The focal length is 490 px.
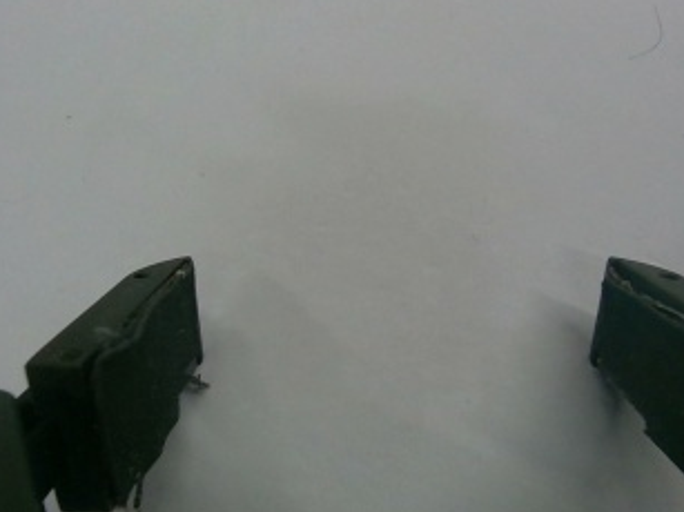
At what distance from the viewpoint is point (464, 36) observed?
0.151 meters

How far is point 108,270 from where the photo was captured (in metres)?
0.118

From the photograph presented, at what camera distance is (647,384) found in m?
0.075

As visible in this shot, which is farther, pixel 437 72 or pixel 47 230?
pixel 437 72

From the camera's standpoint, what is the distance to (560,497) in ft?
0.316

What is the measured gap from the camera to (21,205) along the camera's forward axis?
0.414 feet

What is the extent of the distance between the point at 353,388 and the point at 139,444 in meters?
0.048

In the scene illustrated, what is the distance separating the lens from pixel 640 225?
0.395 feet

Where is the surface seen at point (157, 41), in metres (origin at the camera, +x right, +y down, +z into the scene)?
(-0.058, -0.067, 0.152)

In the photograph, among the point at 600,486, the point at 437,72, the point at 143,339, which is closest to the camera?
the point at 143,339

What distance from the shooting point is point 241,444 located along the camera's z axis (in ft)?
0.331

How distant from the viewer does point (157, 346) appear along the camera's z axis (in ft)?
0.247

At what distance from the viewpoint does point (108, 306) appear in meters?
0.074

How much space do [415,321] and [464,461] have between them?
3.1 centimetres

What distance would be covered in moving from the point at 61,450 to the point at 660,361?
0.280ft

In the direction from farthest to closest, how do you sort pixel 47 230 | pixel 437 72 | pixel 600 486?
1. pixel 437 72
2. pixel 47 230
3. pixel 600 486

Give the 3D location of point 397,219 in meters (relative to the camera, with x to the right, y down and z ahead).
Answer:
(0.014, -0.009, 0.123)

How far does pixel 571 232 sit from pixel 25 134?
14.9cm

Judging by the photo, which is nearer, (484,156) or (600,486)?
(600,486)

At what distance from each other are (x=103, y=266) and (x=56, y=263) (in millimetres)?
12

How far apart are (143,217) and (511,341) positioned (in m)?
0.095

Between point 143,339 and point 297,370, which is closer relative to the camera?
point 143,339

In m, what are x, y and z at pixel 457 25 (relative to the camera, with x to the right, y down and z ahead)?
(0.037, -0.074, 0.153)
